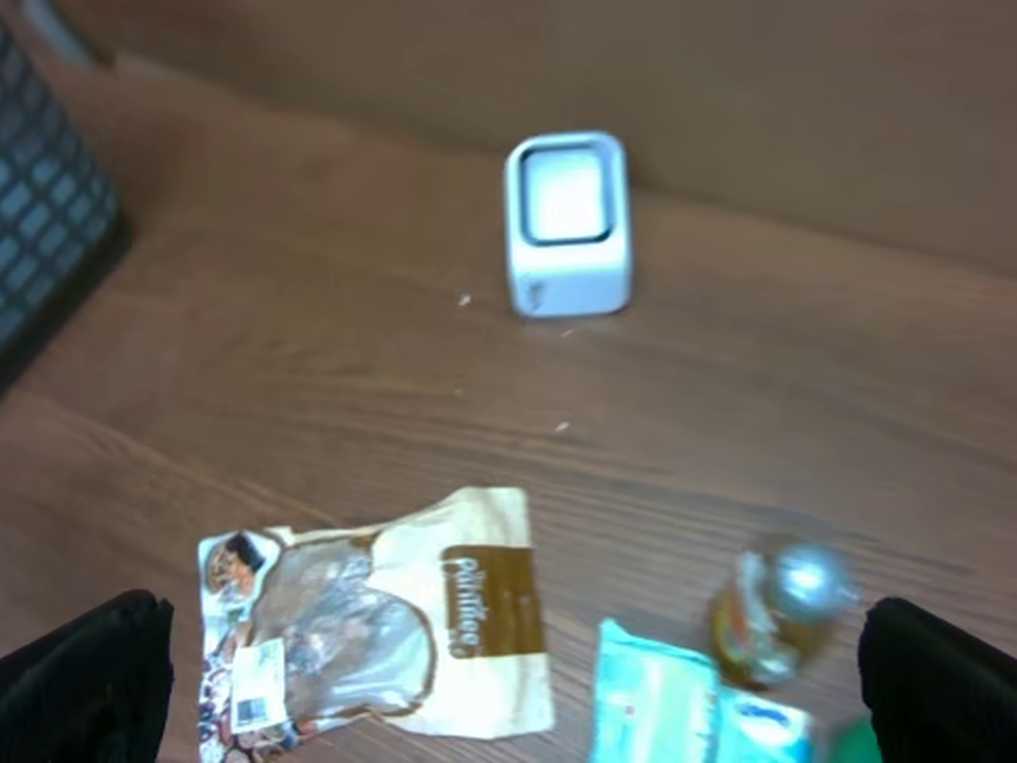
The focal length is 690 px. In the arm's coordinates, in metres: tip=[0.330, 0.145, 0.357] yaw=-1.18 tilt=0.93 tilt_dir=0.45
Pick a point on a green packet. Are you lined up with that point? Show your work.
Green packet: pixel (672, 717)
Going straight down, the gripper lands at: (582, 727)
Gap right in the picture ≈ 0.053 m
Gap up in the picture ≈ 0.004 m
Picture right, in the arm's axes = (cos(yaw), sin(yaw)) = (cos(-1.18), sin(-1.18)) = (0.381, -0.925)
Picture up, in the arm's axes = (-sin(yaw), cos(yaw)) = (0.925, 0.381)
Move = gap right · picture right + gap up · picture up = 0.053 · (0.381, -0.925) + 0.004 · (0.925, 0.381) = (0.024, -0.048) m
New position = tip + move = (0.330, 0.145) + (0.024, -0.048) = (0.354, 0.097) m
Distance to move = √(0.024² + (-0.048)²) = 0.054 m
Lined up (within 0.02 m)? 0.054 ≥ 0.02, so no
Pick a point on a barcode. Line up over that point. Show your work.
Barcode: pixel (253, 713)
Going straight down, the gripper lands at: (582, 727)
Gap right in the picture ≈ -0.197 m
Gap up in the picture ≈ 0.005 m
Picture right, in the arm's axes = (cos(yaw), sin(yaw)) = (cos(-1.18), sin(-1.18)) = (0.381, -0.925)
Picture up, in the arm's axes = (-sin(yaw), cos(yaw)) = (0.925, 0.381)
Move = gap right · picture right + gap up · picture up = -0.197 · (0.381, -0.925) + 0.005 · (0.925, 0.381) = (-0.070, 0.184) m
New position = tip + move = (0.330, 0.145) + (-0.070, 0.184) = (0.260, 0.329) m
Distance to move = √((-0.070)² + 0.184²) = 0.197 m
Lined up before the move (within 0.02 m)? 0.197 ≥ 0.02, so no
